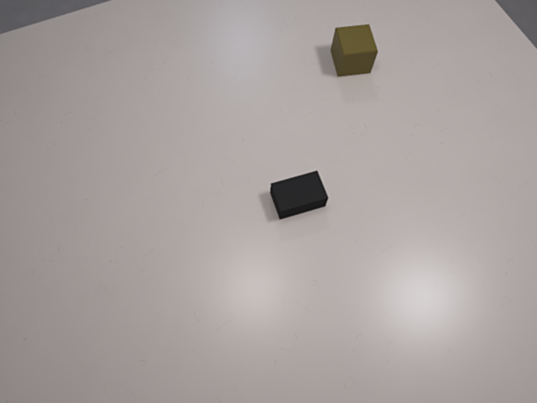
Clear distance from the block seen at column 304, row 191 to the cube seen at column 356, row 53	0.16 metres
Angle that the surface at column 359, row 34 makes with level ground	0 deg
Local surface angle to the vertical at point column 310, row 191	90 deg
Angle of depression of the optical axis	66 deg
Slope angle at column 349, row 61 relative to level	90 deg
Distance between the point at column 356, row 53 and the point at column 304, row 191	0.20 metres
